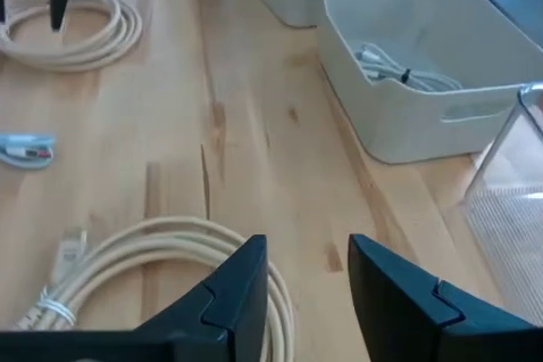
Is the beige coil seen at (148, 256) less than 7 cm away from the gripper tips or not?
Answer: no
